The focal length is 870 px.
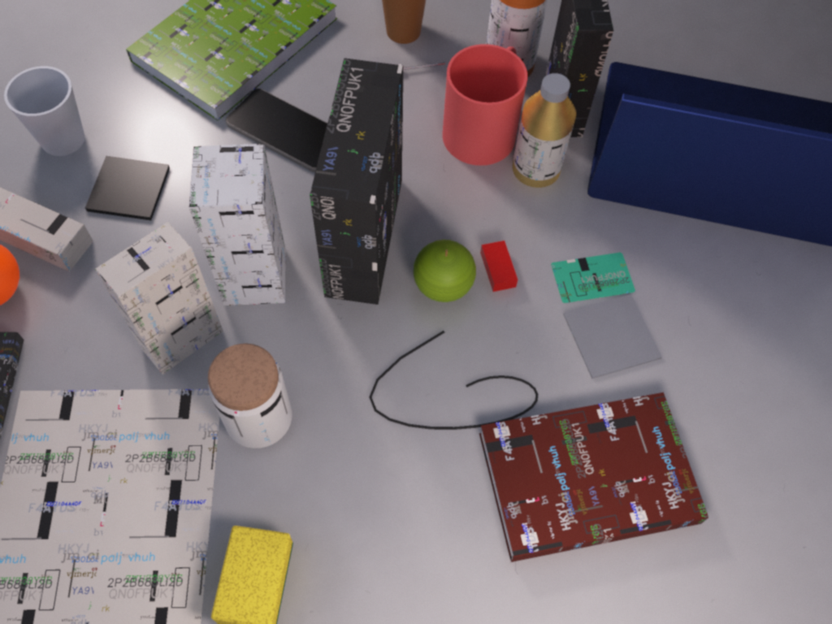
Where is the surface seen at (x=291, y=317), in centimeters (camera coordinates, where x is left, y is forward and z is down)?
(13.8, 95.8, 0.6)

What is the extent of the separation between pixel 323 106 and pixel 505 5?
0.843 feet

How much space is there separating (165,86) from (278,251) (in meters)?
0.345

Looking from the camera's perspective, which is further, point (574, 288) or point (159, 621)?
point (574, 288)

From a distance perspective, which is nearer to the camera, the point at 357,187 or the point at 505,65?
the point at 357,187

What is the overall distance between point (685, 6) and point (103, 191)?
813mm

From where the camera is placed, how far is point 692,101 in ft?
3.621

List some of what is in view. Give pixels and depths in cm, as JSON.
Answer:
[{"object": "cup", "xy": [44, 96], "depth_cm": 103.9}, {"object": "mug", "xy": [479, 121], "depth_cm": 99.3}]

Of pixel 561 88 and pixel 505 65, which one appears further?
pixel 505 65

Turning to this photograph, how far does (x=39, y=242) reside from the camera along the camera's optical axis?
0.955 m

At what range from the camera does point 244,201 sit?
0.800 meters

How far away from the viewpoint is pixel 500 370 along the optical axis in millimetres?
933

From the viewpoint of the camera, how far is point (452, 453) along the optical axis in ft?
2.913

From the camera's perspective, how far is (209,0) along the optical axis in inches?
45.43

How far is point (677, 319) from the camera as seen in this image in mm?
968

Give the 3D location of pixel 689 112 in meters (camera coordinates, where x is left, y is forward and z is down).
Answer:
(-0.266, 0.844, -0.194)

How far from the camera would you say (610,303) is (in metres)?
0.971

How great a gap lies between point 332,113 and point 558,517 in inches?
17.64
